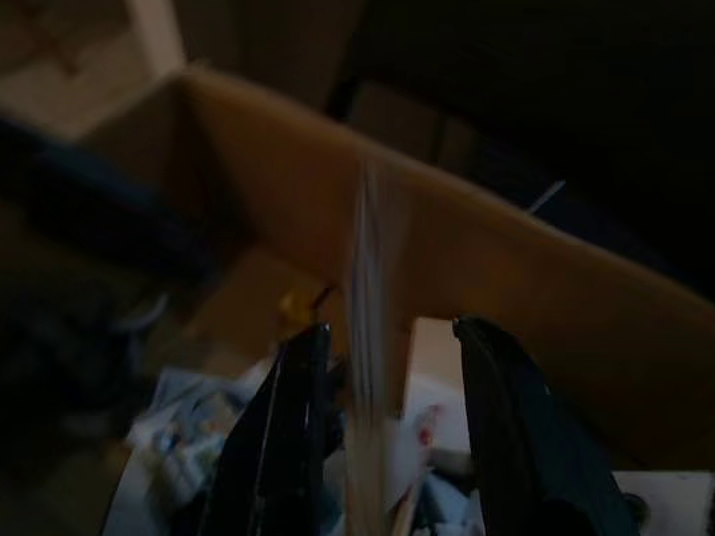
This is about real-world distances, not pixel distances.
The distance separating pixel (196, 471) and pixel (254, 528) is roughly 32 centimeters.
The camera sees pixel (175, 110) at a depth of 39 centimeters.
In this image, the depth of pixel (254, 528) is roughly 6 centimeters.
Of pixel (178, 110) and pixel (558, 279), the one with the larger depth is pixel (178, 110).
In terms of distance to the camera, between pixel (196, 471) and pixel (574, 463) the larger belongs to pixel (196, 471).
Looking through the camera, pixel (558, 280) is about 31 centimeters away.
